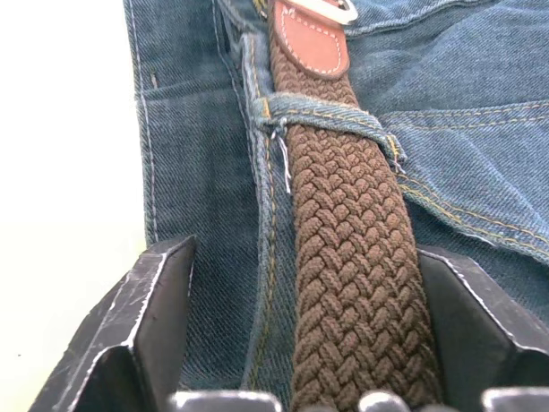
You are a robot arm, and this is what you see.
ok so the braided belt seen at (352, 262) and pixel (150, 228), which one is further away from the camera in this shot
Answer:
Pixel (150, 228).
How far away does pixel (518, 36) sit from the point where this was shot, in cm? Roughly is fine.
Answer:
15 centimeters.
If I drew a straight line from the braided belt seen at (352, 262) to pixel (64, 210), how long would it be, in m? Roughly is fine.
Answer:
0.09 meters.
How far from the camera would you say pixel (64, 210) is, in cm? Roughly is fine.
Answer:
11 centimeters.
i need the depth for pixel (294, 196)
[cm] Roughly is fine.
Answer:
9 centimeters.
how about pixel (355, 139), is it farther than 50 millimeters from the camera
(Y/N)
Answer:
Y.
